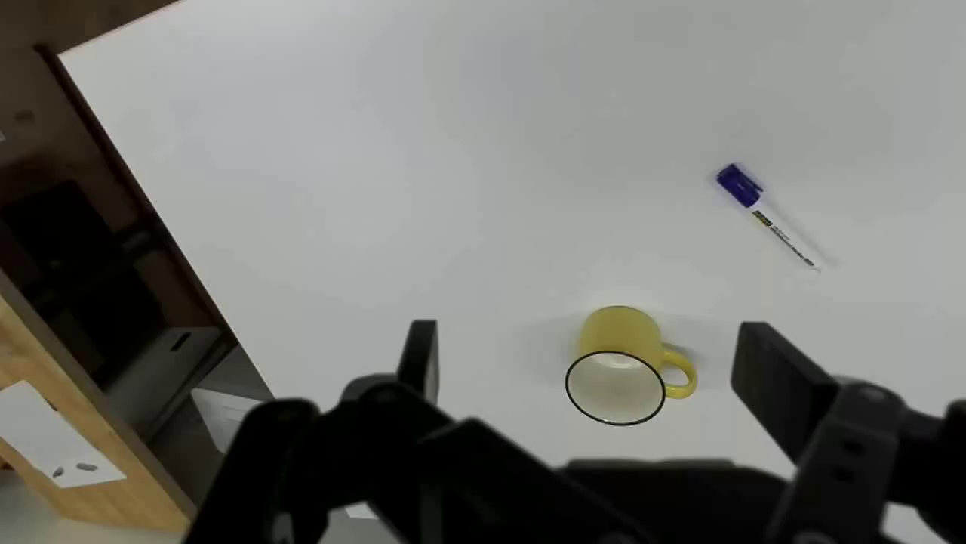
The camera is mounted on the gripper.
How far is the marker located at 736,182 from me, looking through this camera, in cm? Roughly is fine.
48 centimeters

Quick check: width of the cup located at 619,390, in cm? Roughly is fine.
11 centimeters

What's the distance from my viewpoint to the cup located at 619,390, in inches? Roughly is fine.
24 inches

